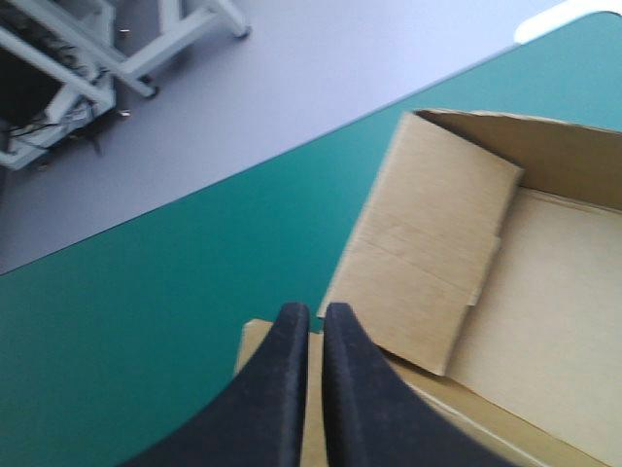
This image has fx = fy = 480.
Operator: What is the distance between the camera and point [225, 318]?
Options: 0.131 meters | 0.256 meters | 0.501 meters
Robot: 0.501 meters
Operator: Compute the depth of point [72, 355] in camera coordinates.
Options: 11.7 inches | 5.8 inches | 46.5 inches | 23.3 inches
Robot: 23.3 inches
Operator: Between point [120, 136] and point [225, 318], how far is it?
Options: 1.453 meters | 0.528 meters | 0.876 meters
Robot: 1.453 meters
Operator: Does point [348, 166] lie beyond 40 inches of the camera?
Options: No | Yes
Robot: No
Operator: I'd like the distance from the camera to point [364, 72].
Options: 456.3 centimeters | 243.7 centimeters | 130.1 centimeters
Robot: 130.1 centimeters
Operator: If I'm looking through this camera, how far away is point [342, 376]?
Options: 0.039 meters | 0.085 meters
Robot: 0.085 meters
